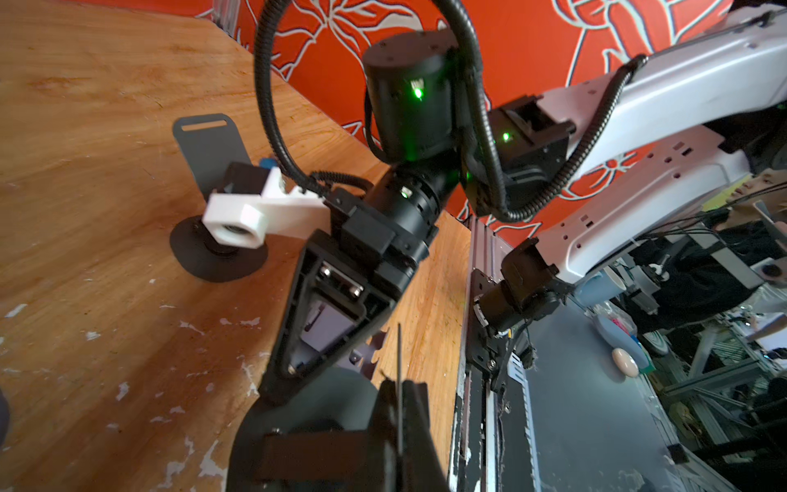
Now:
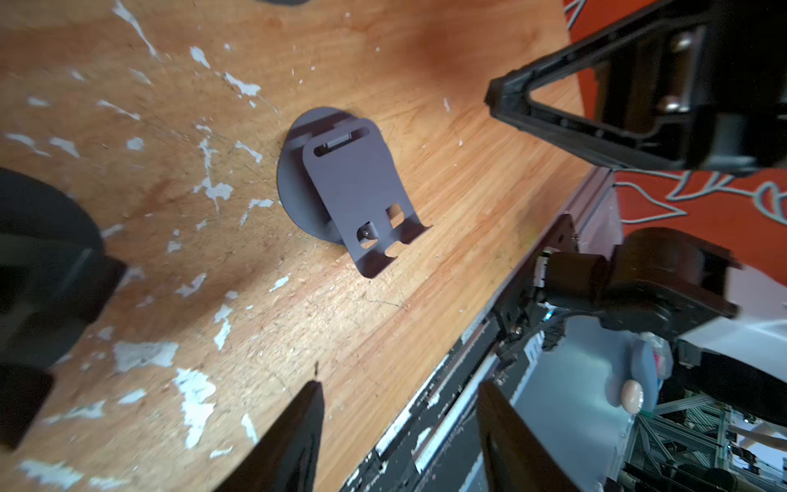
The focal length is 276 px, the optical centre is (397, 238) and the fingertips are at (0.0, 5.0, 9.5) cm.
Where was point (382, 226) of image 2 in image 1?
[363, 349]
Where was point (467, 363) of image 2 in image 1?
[474, 411]
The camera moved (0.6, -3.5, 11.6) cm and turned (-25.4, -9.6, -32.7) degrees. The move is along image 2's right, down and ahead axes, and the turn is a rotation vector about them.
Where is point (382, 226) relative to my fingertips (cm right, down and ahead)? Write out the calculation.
Match in image 1: (363, 349)
Lens distortion: small, but non-square pixels can throw off triangulation
Depth: about 18.4 cm
Right of the camera = (x - centre x) * depth / focal length = (382 - 397) * 18.4 / 276 = -1.0 cm
Down from the camera = (y - centre y) * depth / focal length = (226 - 238) * 18.4 / 276 = -0.8 cm
Offset = (right, down, depth) - fingertips = (-1.0, -0.8, 18.4) - (0.0, 5.0, 9.5) = (-1.0, -5.8, 8.9) cm
Between the fingers? no
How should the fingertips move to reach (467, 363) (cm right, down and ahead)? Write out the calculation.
Match in image 1: (474, 411)
Lens distortion: small
Corrected for the turn = (474, 411) rotated by (25.4, 9.6, 32.7) degrees = (445, 301)
Shift in y = 301 - 363 = -62 px
Pixels from centre = 301 - 238 = 63 px
Depth = (focal length * move down - pixels from centre * move ahead) / shift = (276 * (-3.5) - 63 * 11.6) / (-62) = (-966 - 730.8) / (-62) = -1696.8 / (-62) = 27.4 cm
Right of the camera: about 6.9 cm
Down from the camera: about 11.6 cm
Offset = (right, down, depth) - fingertips = (6.9, 11.6, 27.4) - (0.0, 5.0, 9.5) = (6.9, 6.6, 17.9) cm
Between the fingers? no
